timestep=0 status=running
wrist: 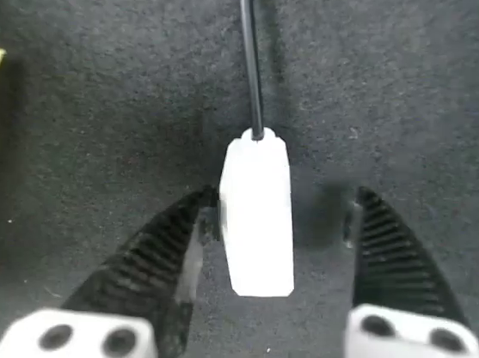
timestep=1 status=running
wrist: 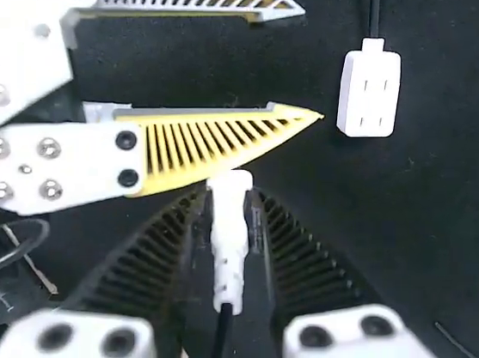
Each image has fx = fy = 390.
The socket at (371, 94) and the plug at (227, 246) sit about 15 centimetres from each other.
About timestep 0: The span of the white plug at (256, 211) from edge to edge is 2 centimetres.
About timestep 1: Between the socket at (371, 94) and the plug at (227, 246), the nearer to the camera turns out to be the plug.
